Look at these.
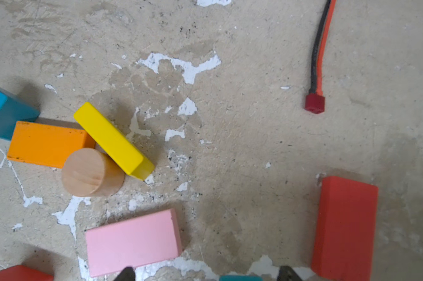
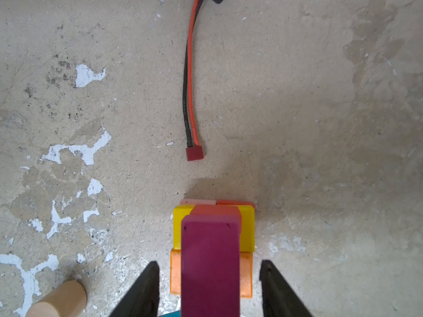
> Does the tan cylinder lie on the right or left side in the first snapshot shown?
left
